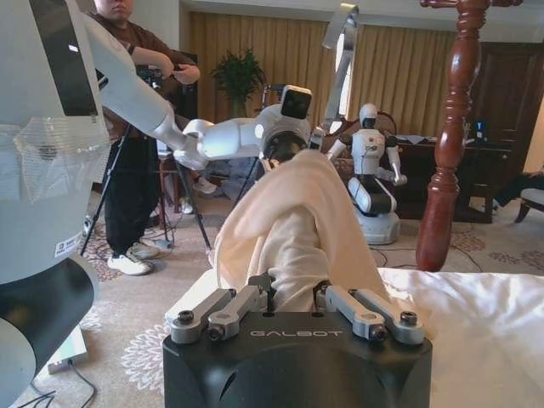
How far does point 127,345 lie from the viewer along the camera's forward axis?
4.680 feet

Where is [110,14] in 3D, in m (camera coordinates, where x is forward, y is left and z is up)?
(1.499, 0.714, 0.874)

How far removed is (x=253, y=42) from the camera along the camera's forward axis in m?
4.549

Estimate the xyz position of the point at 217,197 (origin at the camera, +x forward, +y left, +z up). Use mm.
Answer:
(3754, 569, 100)

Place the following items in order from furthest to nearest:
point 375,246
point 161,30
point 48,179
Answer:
point 161,30
point 375,246
point 48,179

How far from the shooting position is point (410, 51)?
480.7cm

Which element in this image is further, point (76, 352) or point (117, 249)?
point (117, 249)

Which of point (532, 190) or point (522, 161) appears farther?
point (522, 161)

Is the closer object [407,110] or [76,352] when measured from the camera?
[76,352]

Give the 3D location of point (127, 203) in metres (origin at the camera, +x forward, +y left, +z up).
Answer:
(1.882, 0.798, 0.017)

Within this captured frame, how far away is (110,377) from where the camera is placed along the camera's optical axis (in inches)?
49.14

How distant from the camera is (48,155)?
356 mm

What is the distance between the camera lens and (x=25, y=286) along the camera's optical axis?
16.41 inches

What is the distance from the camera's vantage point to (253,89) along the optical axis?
4.389m

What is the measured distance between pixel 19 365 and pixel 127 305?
141.8 cm

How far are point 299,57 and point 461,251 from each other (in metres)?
3.352

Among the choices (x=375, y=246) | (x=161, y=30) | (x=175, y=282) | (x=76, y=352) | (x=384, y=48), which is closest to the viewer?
(x=76, y=352)

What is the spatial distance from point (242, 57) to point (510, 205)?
4.039 m

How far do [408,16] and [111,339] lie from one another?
15.466 ft

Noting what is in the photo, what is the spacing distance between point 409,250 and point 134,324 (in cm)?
208.5

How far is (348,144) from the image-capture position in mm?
2945

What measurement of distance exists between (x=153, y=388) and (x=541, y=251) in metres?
3.219

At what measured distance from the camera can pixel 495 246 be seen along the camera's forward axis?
2.849 metres
